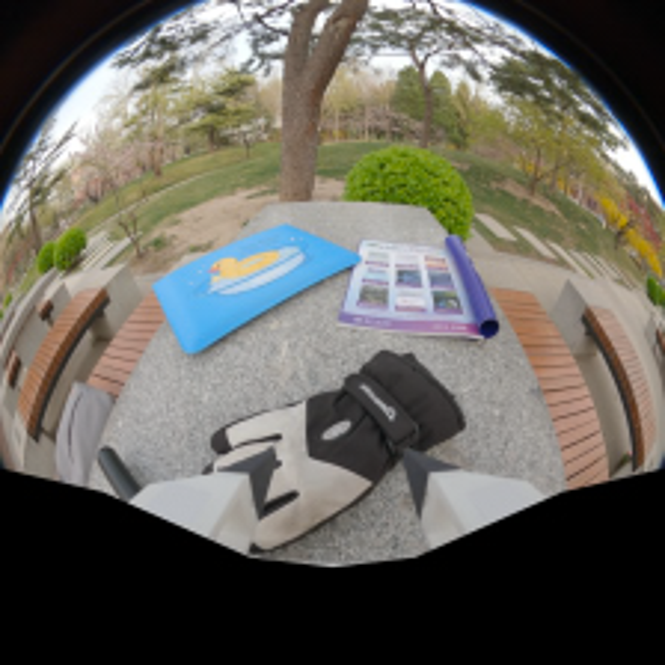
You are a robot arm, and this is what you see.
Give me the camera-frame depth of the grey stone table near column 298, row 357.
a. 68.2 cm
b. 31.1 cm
b. 31.1 cm

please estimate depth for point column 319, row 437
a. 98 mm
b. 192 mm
b. 192 mm

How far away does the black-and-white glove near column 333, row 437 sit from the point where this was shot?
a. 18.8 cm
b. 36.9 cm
a. 18.8 cm

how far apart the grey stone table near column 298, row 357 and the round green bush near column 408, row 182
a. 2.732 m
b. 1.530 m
b. 1.530 m

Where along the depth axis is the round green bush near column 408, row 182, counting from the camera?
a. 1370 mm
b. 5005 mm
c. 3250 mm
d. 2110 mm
a. 1370 mm

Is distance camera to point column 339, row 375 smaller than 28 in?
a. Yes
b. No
a. Yes

